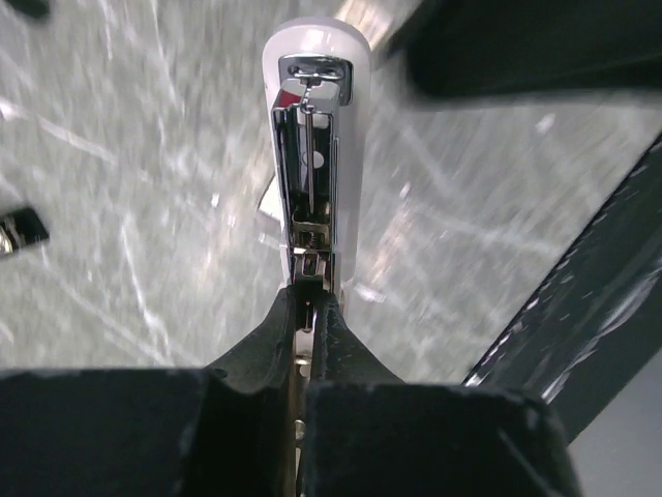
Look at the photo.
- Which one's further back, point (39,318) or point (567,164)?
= point (39,318)
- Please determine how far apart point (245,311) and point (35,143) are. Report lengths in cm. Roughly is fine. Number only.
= 20
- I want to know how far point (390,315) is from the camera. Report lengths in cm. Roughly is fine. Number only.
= 33
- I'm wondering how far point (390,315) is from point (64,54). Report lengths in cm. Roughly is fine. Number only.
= 31
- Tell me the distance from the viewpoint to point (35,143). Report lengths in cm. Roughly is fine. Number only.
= 30
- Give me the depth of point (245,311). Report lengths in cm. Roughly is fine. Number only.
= 34
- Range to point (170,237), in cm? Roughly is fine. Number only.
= 32
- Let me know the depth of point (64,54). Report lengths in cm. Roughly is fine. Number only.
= 28
